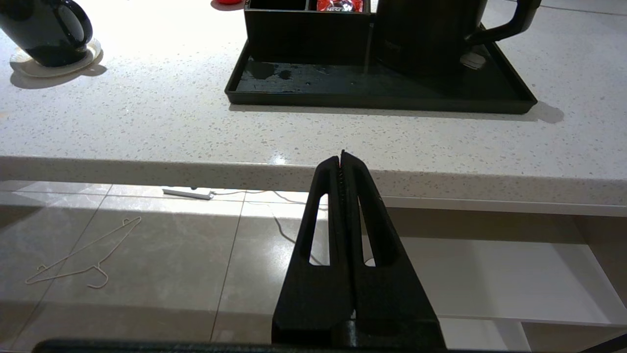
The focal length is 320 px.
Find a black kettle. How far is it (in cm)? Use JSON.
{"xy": [427, 31], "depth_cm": 37.0}
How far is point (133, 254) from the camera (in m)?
1.233
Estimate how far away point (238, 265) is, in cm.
120.2
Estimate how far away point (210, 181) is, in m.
0.324
